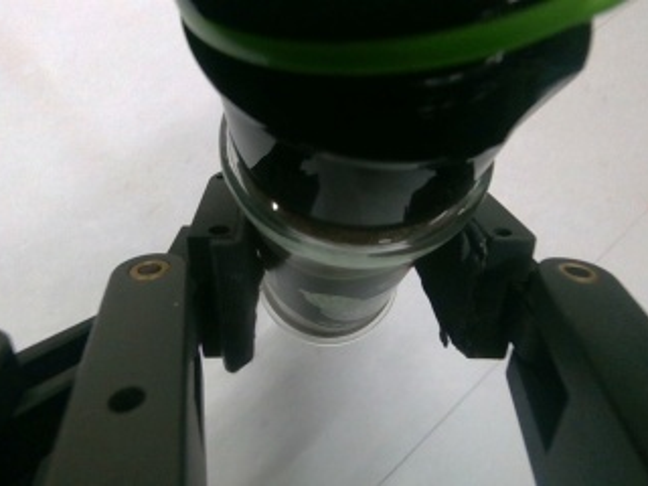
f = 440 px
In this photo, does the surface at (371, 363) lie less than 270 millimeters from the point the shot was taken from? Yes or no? Yes
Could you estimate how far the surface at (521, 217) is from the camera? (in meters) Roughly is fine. Its depth is about 0.21 meters.
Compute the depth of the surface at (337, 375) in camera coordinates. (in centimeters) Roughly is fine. Roughly 17 centimeters from the viewpoint.
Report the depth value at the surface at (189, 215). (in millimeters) The depth is 191 millimeters.
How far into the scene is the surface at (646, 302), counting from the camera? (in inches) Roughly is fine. Roughly 8 inches.
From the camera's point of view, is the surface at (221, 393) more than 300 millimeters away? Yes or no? No
